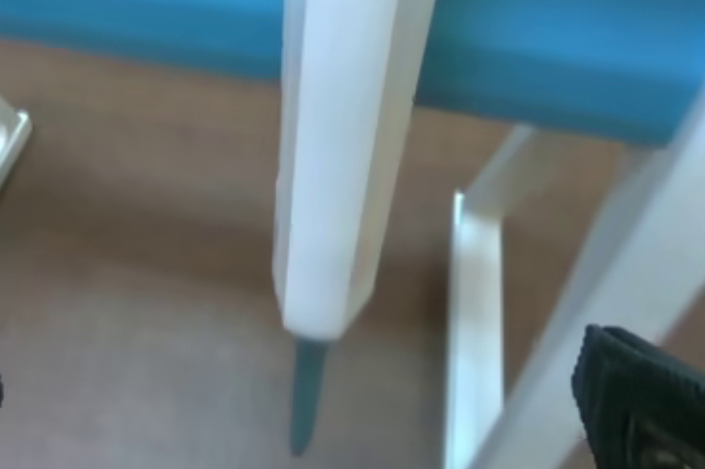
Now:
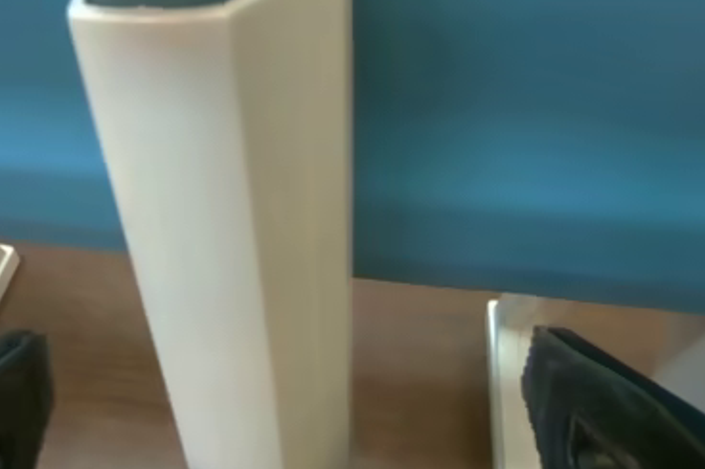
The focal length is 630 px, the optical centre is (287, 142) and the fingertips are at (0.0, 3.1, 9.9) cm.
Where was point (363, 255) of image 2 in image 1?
[423, 85]
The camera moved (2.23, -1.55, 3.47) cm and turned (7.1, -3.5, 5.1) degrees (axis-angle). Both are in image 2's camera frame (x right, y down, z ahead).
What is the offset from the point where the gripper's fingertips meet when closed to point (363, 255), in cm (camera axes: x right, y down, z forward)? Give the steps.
Match in image 1: (423, 85)
Lens distortion: small
With the camera's turn undone = (423, 85) rotated by (-7.1, 3.5, -5.1) degrees = (461, 149)
Disparity in y = 149 − 255 = -106 px
Pixels from centre = 149 − 142 = 7 px
Depth = (focal length × move down − pixels from centre × move ahead) / disparity = (630 × (-1.55) − 7 × 3.47) / (-106) = (-976.5 − 24.29) / (-106) = -1000.79 / (-106) = 9.4 cm
Right of the camera = (x − centre x) × depth / focal length = (363 − 287) × 9.4 / 630 = 1.1 cm
Down from the camera = (y − centre y) × depth / focal length = (255 − 142) × 9.4 / 630 = 1.7 cm
Offset = (right, down, depth) − fingertips = (1.1, 1.7, 9.4) − (0.0, 3.1, 9.9) = (1.1, -1.4, -0.5) cm
Is that point where the fingertips would close? maybe
